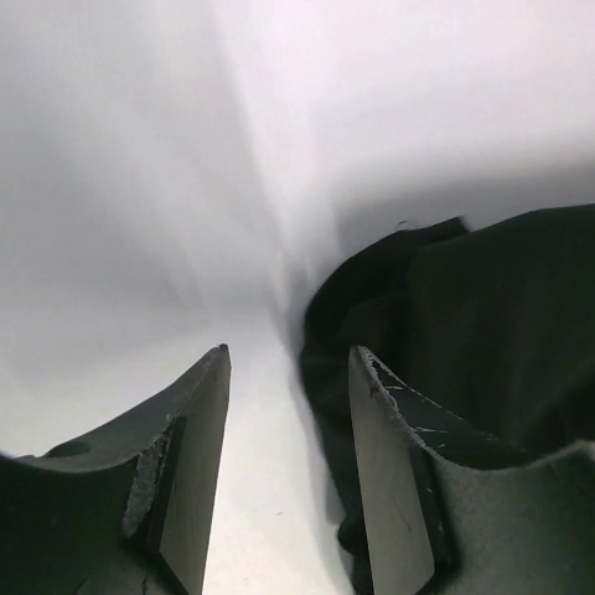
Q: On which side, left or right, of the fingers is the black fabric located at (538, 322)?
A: right
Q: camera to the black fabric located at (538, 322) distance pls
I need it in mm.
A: approx. 178 millimeters
